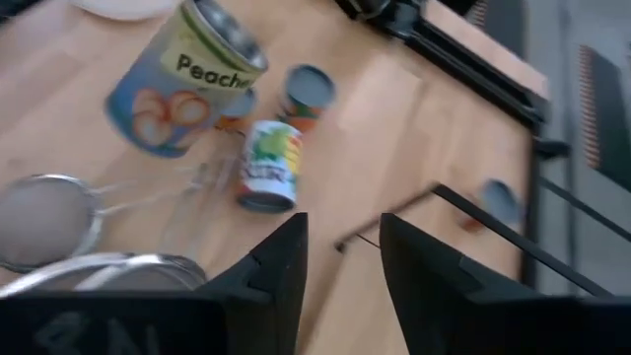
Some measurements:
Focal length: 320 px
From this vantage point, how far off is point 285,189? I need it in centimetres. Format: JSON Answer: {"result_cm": 31.9}
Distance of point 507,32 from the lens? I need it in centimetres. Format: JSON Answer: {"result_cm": 238.2}
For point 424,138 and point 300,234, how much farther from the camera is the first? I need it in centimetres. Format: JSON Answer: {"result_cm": 41.7}
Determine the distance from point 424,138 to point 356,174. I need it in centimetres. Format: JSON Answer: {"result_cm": 14.8}
